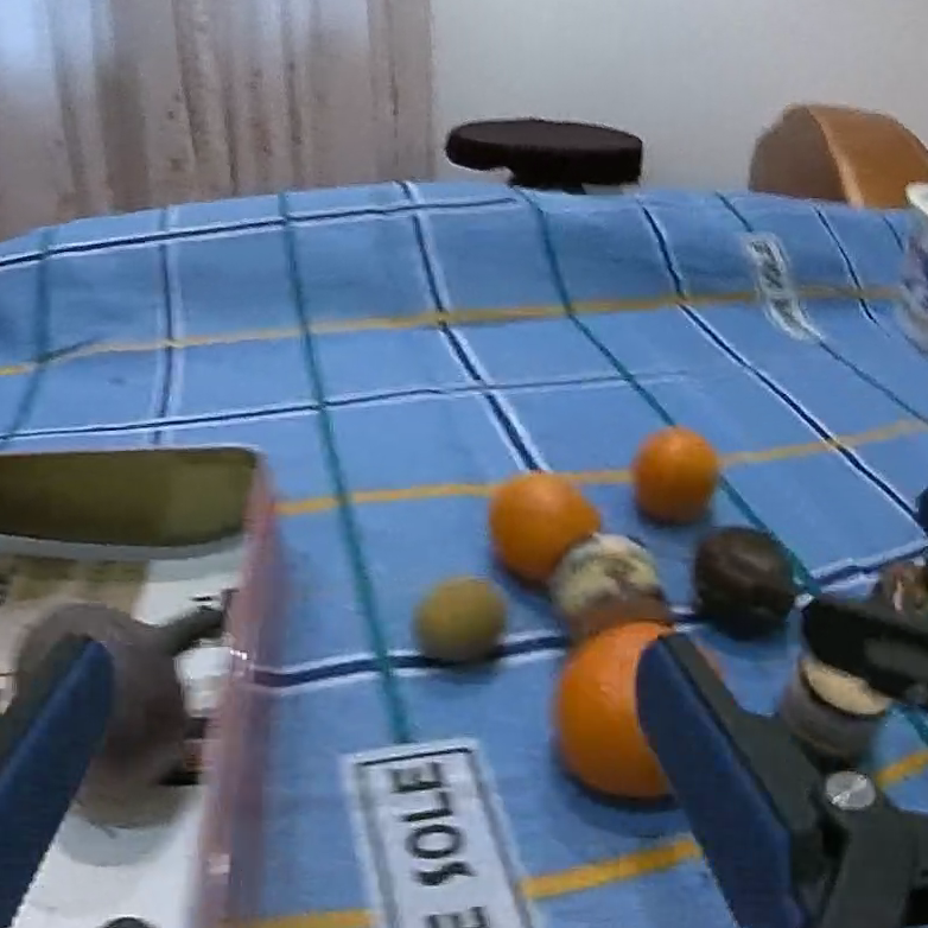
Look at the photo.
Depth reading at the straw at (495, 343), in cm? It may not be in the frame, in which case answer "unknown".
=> unknown
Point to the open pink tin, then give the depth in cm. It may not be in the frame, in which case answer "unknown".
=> (227, 822), 13.3 cm
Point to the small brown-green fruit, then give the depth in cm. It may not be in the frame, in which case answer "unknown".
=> (461, 618), 20.5 cm
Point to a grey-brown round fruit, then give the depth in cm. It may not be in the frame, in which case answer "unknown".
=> (144, 704), 15.8 cm
